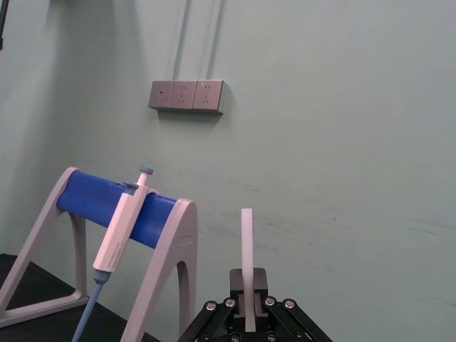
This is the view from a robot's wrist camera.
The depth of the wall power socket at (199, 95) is 80.9 cm.
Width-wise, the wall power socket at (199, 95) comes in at 9.3 cm.
